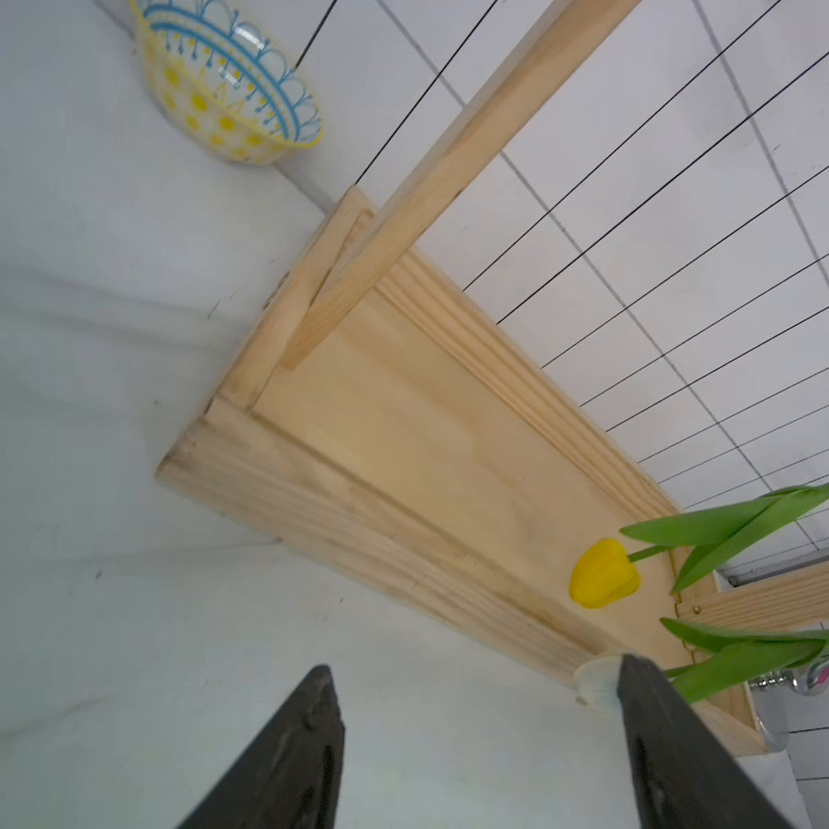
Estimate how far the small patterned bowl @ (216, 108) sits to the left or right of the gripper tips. left: 148 mm
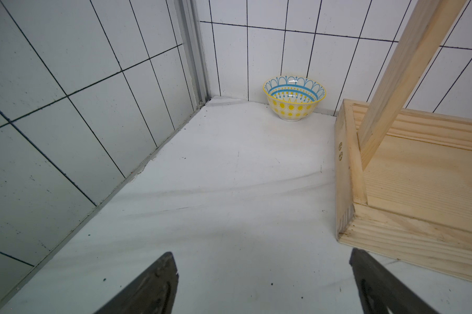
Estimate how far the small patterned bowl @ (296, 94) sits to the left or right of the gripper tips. right: 80 mm
